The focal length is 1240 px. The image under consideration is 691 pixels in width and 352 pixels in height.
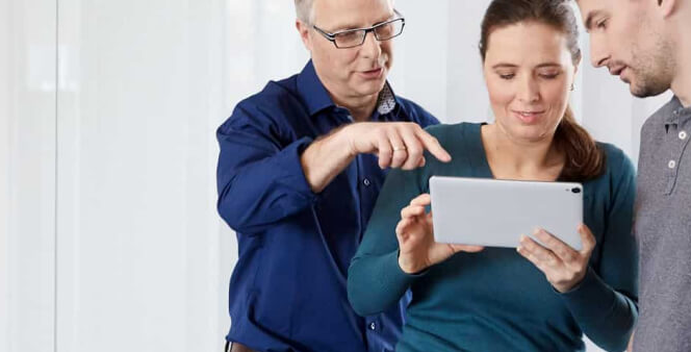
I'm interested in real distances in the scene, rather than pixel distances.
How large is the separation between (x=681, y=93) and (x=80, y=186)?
6.07ft

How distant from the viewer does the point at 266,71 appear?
288 centimetres

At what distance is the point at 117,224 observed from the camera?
3193mm

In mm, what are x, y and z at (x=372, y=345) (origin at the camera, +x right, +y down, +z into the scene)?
(48, 313, 2329)

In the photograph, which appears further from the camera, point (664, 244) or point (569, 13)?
point (569, 13)

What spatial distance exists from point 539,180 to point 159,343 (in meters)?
1.34

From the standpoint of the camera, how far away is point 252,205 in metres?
2.23

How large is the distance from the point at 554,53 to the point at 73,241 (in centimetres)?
161

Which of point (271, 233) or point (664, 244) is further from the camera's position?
point (271, 233)

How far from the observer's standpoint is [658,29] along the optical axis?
6.24 feet

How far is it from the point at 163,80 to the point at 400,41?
2.35 feet

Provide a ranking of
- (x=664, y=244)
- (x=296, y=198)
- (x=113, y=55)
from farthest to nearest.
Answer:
1. (x=113, y=55)
2. (x=296, y=198)
3. (x=664, y=244)

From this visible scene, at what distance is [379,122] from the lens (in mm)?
2262

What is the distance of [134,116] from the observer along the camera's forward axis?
3127 millimetres

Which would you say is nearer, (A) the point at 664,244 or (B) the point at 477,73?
(A) the point at 664,244

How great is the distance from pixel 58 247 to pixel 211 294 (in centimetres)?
57

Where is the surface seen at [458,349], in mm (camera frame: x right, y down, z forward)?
(183, 282, 2066)

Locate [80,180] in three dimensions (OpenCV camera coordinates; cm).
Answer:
(-71, 1, 328)

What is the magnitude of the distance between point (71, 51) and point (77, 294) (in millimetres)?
651

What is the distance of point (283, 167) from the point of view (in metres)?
2.18

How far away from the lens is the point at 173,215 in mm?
3067

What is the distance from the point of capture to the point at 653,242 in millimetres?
1880

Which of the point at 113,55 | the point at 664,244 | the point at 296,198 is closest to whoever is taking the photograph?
the point at 664,244
